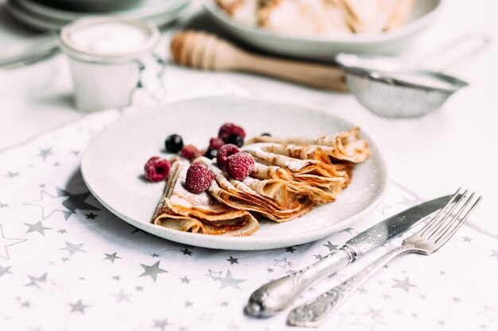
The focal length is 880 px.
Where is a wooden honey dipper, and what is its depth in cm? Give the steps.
Location: (250, 62)
Edges: (171, 44), (346, 84)
Size in the image = sqrt((346 - 171)^2 + (84 - 44)^2) = 180 px
Real size: about 17.5 cm
Depth = focal length * real size / size in the image = 880 * 17.5 / 180 = 85.6 cm
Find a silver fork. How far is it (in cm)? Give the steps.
Location: (408, 246)
Edges: (289, 324), (481, 197)
Size in the image = sqrt((481 - 289)^2 + (324 - 197)^2) = 230 px
Real size: about 15.3 cm
Depth = focal length * real size / size in the image = 880 * 15.3 / 230 = 58.5 cm
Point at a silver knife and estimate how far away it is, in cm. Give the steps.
Location: (336, 260)
Edges: (247, 313), (449, 195)
Size in the image = sqrt((449 - 247)^2 + (313 - 195)^2) = 234 px
Real size: about 15.0 cm
Depth = focal length * real size / size in the image = 880 * 15.0 / 234 = 56.4 cm
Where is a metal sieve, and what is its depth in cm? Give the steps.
Location: (404, 81)
Edges: (350, 89), (487, 43)
Size in the image = sqrt((487 - 350)^2 + (89 - 43)^2) = 145 px
Real size: about 12.6 cm
Depth = focal length * real size / size in the image = 880 * 12.6 / 145 = 76.5 cm
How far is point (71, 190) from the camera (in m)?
0.65
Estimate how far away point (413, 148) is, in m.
0.75
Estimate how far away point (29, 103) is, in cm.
79.2
